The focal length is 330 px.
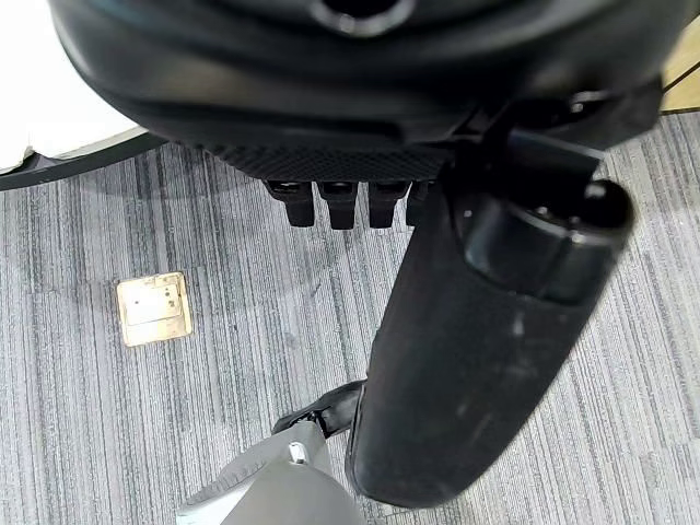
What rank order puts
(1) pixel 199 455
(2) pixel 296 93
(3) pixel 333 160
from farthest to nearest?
(1) pixel 199 455 > (3) pixel 333 160 > (2) pixel 296 93

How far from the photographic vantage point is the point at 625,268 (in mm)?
664

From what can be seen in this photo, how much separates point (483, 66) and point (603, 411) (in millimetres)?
762

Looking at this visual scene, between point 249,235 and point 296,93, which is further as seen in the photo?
point 249,235

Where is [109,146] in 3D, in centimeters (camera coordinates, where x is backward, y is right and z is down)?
(-25.5, -19.7, -9.8)

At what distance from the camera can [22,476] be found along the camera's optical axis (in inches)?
21.30

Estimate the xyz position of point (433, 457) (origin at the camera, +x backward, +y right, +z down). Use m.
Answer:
(-0.069, 0.014, 0.038)

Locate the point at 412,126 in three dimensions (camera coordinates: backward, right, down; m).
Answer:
(-0.054, 0.007, -0.024)

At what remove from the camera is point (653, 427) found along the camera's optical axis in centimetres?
61.6

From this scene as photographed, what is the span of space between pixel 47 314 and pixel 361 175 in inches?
30.11

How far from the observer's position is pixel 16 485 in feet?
1.77

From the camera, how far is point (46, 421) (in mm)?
558

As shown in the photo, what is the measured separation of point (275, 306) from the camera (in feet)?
2.00

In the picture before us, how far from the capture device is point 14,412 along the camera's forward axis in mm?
557

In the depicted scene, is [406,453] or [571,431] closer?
[406,453]

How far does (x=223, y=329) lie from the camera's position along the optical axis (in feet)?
1.97

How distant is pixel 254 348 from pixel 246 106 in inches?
23.57

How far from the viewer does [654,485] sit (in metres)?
0.60

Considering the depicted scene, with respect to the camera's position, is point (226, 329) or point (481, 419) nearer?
point (481, 419)

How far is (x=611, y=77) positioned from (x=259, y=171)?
0.218 feet

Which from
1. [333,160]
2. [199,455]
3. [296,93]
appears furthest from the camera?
[199,455]

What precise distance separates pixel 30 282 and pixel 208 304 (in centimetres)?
32.0

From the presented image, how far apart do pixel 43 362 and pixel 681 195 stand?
50.00 inches
